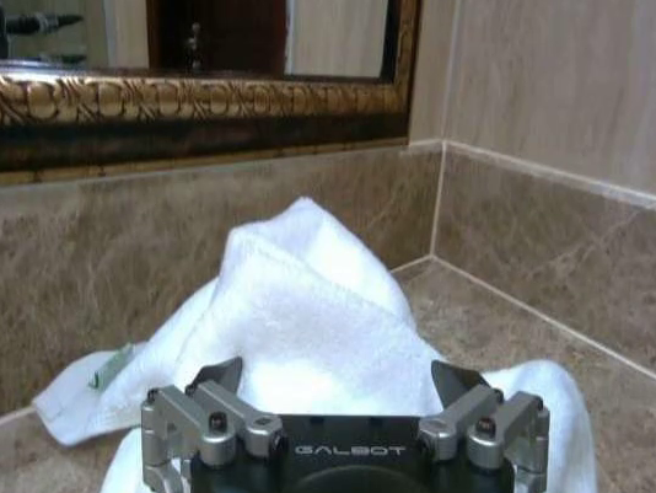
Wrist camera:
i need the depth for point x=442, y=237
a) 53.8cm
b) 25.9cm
a) 53.8cm

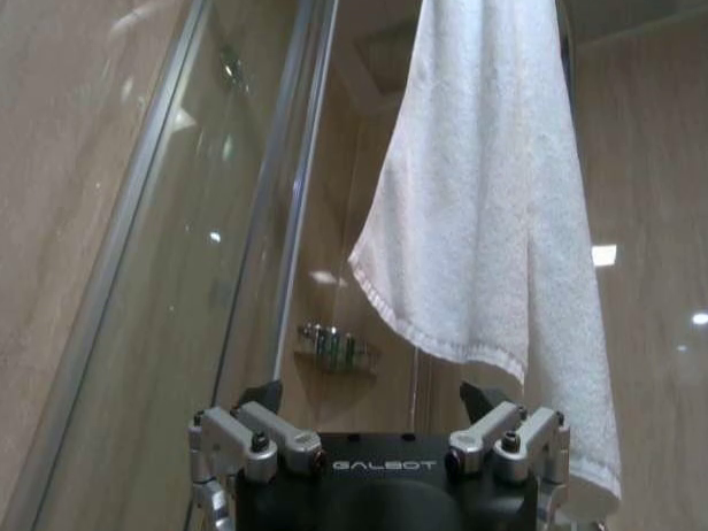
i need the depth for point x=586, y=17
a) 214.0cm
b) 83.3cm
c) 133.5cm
c) 133.5cm

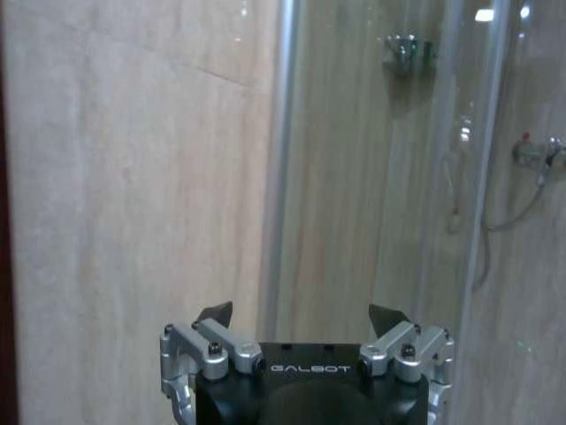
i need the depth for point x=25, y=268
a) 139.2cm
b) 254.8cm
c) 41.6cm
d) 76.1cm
c) 41.6cm

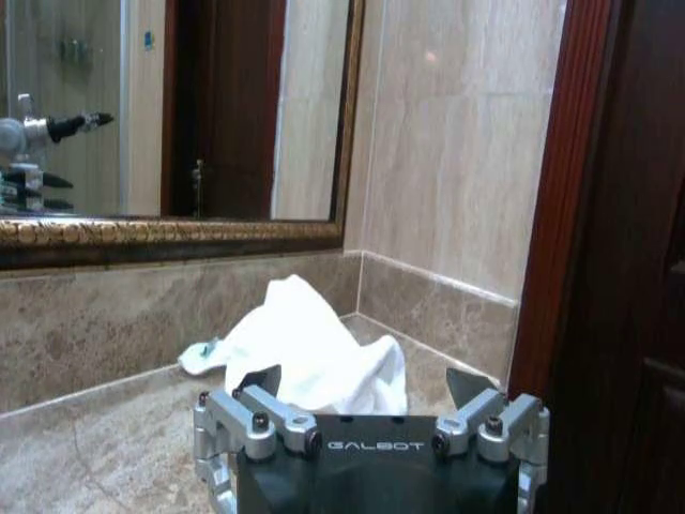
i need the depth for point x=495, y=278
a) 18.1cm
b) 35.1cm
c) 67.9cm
c) 67.9cm

